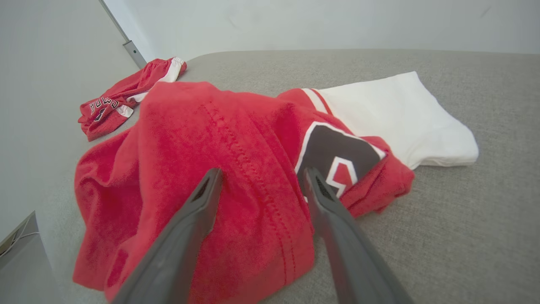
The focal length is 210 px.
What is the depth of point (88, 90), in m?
0.805
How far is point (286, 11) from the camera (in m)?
0.474
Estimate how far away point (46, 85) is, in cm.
70.0
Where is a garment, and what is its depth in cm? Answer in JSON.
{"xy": [107, 110], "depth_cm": 32.7}
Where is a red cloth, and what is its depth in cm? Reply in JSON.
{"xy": [205, 128], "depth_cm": 10.8}
